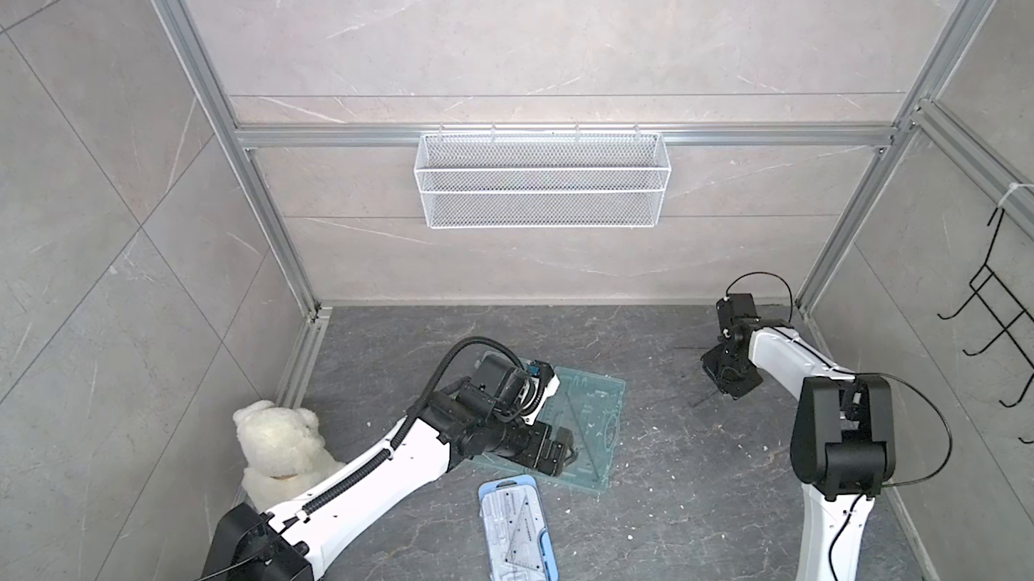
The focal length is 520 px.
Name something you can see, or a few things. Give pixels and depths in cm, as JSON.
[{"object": "white wire mesh basket", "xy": [603, 186], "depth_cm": 90.0}, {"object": "blue geometry set case", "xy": [522, 555], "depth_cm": 84.9}]
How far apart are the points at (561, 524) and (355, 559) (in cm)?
34.9
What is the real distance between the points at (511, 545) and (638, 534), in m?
0.218
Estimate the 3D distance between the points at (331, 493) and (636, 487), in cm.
61.4
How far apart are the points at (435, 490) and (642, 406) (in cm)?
43.8
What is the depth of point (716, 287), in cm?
124.6
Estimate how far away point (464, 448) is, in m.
0.578
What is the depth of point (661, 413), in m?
1.045
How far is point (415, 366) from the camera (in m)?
1.116
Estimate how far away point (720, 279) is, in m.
1.222
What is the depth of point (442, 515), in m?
0.909
